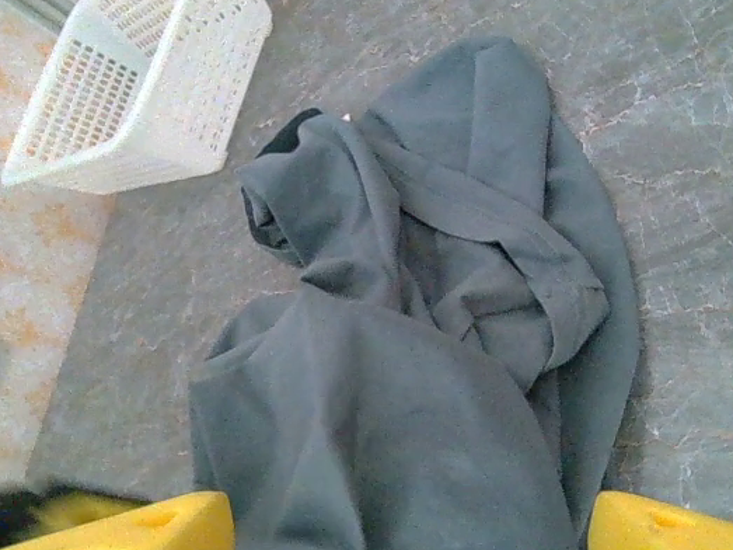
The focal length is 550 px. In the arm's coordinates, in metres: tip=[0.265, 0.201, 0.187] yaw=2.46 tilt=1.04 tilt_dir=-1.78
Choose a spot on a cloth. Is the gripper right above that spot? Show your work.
Cloth: at (405, 420)
Where the gripper would land: (671, 538)
Error right in the image ≈ -0.057 m
Error up in the image ≈ 0.037 m
Image right, in the arm's axes = (cos(yaw), sin(yaw)) = (cos(2.46), sin(2.46)) = (-0.777, 0.630)
Image up, in the arm's axes = (-sin(yaw), cos(yaw)) = (-0.630, -0.777)
Move = error right × image right + error up × image up = -0.057 × (-0.777, 0.630) + 0.037 × (-0.630, -0.777) = (0.021, -0.065) m
New position = tip + move = (0.265, 0.201) + (0.021, -0.065) = (0.286, 0.136) m
Length of the move = √(0.021² + (-0.065)²) = 0.068 m
Lined up (within 0.02 m)? 0.068 ≥ 0.02, so no
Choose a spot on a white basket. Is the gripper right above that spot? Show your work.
White basket: at (138, 122)
Where the gripper would land: (671, 538)
Error right in the image ≈ -0.318 m
Error up in the image ≈ 0.310 m
Image right, in the arm's axes = (cos(yaw), sin(yaw)) = (cos(2.46), sin(2.46)) = (-0.777, 0.630)
Image up, in the arm's axes = (-sin(yaw), cos(yaw)) = (-0.630, -0.777)
Move = error right × image right + error up × image up = -0.318 × (-0.777, 0.630) + 0.310 × (-0.630, -0.777) = (0.052, -0.441) m
New position = tip + move = (0.265, 0.201) + (0.052, -0.441) = (0.317, -0.240) m
Length of the move = √(0.052² + (-0.441)²) = 0.444 m
Lined up (within 0.02 m)? 0.444 ≥ 0.02, so no
